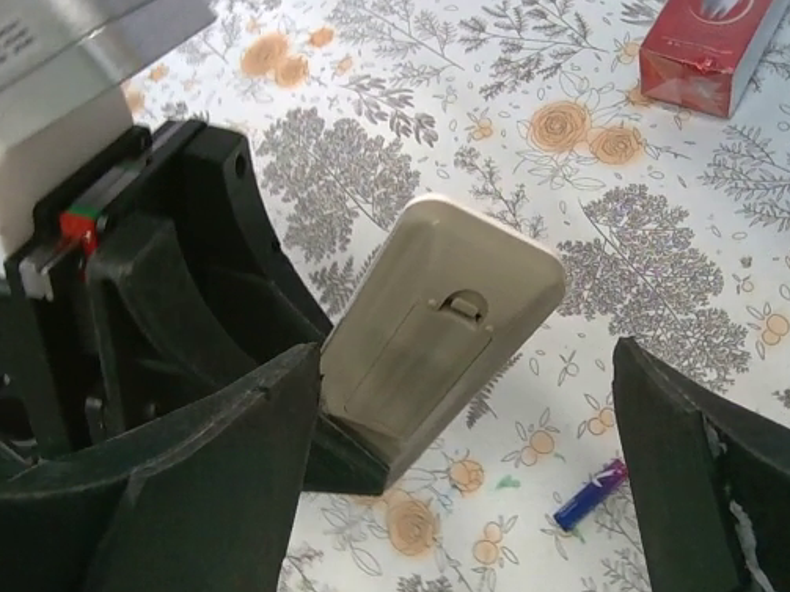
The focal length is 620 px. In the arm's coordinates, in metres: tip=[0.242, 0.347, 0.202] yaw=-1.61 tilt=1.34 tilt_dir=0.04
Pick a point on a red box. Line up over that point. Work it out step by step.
Red box: pixel (707, 41)
Going straight down, the gripper lands at: (593, 472)
Gap right in the image ≈ 0.088 m
Gap up in the image ≈ 0.217 m
Image right, in the arm's axes = (cos(yaw), sin(yaw)) = (cos(-1.61), sin(-1.61)) = (-0.039, -0.999)
Image up, in the arm's axes = (-sin(yaw), cos(yaw)) = (0.999, -0.039)
Move = gap right × image right + gap up × image up = 0.088 × (-0.039, -0.999) + 0.217 × (0.999, -0.039) = (0.213, -0.096) m
New position = tip + move = (0.242, 0.347) + (0.213, -0.096) = (0.455, 0.251) m
Length of the move = √(0.213² + (-0.096)²) = 0.234 m
Lined up before moving (within 0.02 m)? 0.234 ≥ 0.02, so no
